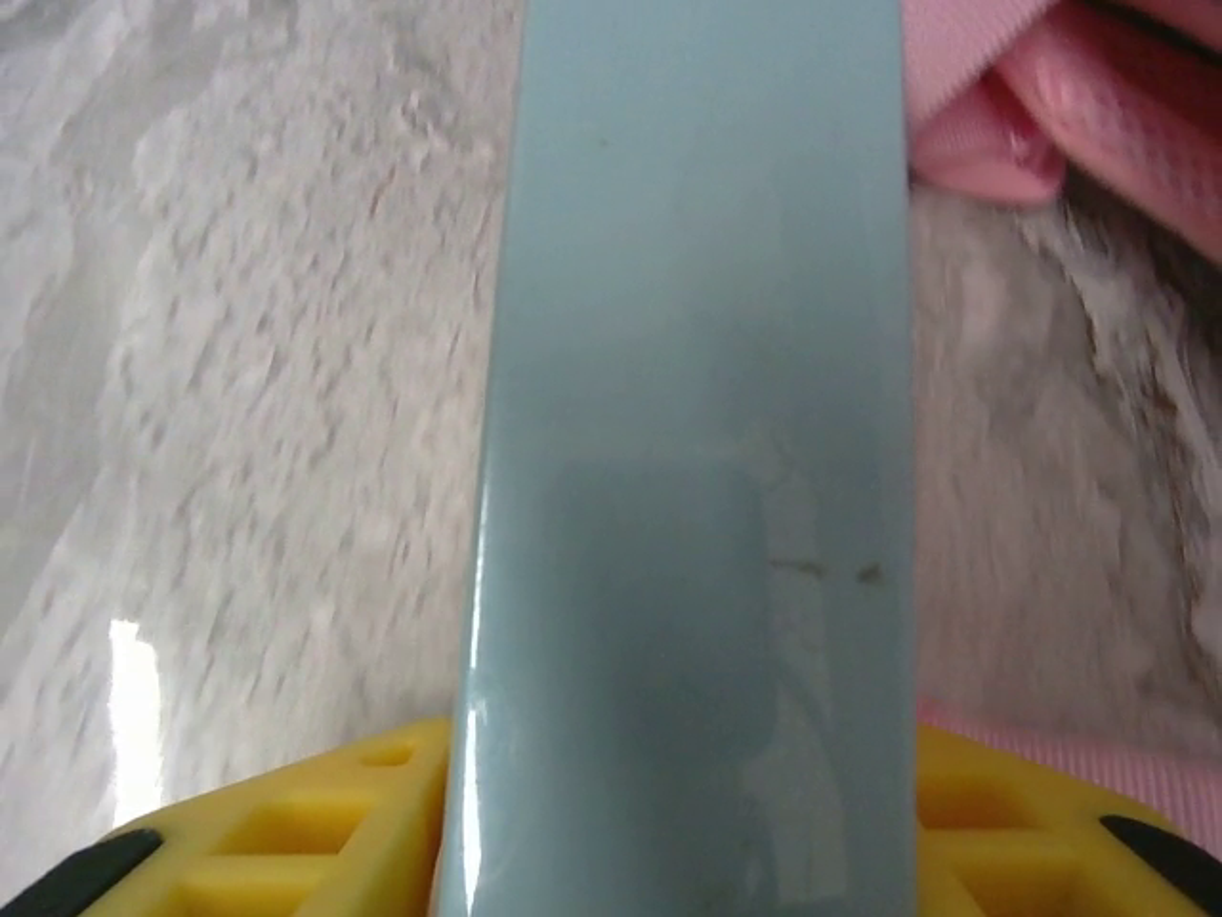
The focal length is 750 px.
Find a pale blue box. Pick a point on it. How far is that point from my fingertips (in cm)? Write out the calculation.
Where the fingertips would meet: at (622, 741), depth ≈ 9.3 cm
Pale blue box: at (697, 383), depth ≈ 6.2 cm
Ahead = object depth − fingertip depth = 6.2 − 9.3 = -3.1 cm
Right of the fingertips ≈ 0.6 cm
Down from the fingertips ≈ -4.2 cm
Straight-line distance = √(ahead² + right² + down²) = √((-3.1)² + 0.6² + (-4.2)²) = 5.3 cm
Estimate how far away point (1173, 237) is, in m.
0.145
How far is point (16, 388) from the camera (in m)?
0.106
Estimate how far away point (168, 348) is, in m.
0.111
